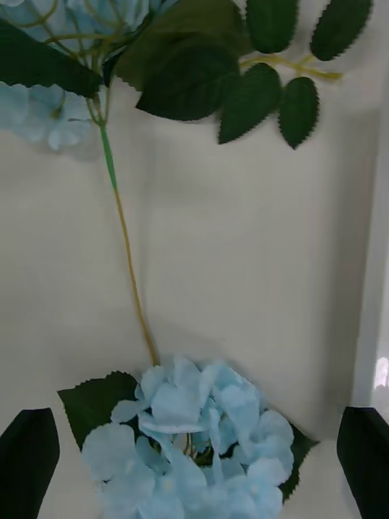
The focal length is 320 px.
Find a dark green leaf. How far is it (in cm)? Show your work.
Location: (339, 26)
Edge pixels: (322, 15), (357, 37)
Apparent size = √((357 - 322)² + (37 - 15)²) = 41 px
True size ≈ 2.7 cm
Distance from the camera = focal length · true size / apparent size = 320 · 2.7 / 41 = 21.1 cm
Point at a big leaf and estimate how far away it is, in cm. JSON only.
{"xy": [22, 58], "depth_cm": 14.9}
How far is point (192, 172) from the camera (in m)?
0.243
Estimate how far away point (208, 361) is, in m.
0.282
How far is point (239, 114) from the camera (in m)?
0.226
